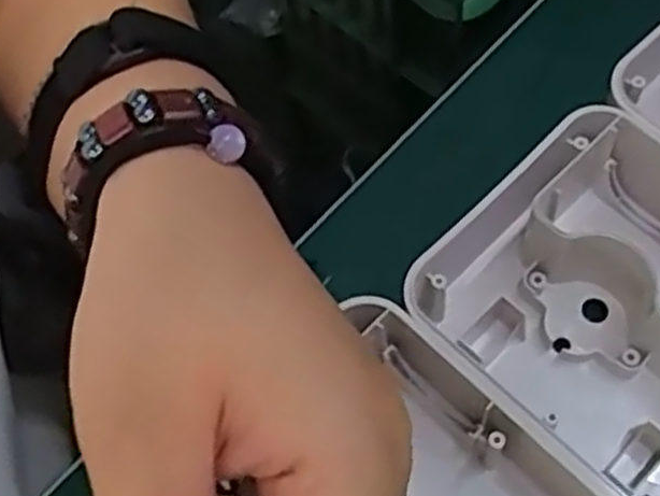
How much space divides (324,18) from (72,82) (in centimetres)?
26.1

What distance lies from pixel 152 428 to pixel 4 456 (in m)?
0.14

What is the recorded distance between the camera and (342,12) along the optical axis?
0.45 meters

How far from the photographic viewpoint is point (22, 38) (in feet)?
0.91

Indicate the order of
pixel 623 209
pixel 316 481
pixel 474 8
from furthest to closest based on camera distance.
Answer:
pixel 474 8 → pixel 623 209 → pixel 316 481

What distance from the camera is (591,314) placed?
27.7 cm

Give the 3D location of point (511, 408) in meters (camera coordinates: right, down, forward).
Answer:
(0.050, 0.045, 0.229)

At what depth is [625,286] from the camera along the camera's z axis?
276mm

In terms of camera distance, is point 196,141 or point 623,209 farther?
point 623,209

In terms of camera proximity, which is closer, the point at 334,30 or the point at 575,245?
the point at 575,245

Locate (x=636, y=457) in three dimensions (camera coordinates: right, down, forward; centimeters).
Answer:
(9.8, 6.7, 25.8)

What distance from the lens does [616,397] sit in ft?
0.87

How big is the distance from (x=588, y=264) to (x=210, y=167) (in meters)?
0.15

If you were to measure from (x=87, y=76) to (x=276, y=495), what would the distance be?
0.13 metres

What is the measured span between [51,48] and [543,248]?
17.2 centimetres

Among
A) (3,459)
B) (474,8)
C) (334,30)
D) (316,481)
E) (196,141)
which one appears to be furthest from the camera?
(334,30)

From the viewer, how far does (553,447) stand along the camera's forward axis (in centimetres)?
22.2

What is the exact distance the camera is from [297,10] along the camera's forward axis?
1.561ft

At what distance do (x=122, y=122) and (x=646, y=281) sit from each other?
0.18m

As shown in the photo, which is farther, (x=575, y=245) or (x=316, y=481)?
(x=575, y=245)

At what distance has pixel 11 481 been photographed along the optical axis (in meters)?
0.26

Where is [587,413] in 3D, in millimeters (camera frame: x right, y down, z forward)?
(86, 55, 271)

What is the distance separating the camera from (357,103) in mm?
481
